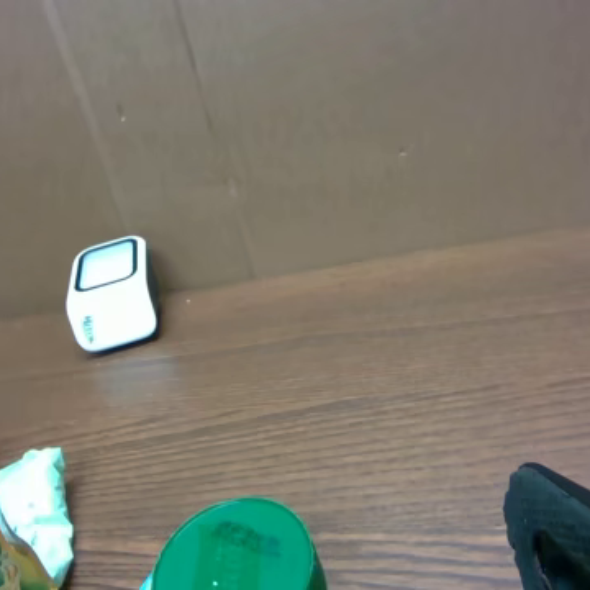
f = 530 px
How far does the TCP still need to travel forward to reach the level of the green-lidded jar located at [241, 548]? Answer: approx. 77 millimetres
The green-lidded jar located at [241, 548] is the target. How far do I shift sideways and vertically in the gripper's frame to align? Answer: left 5 millimetres / down 108 millimetres
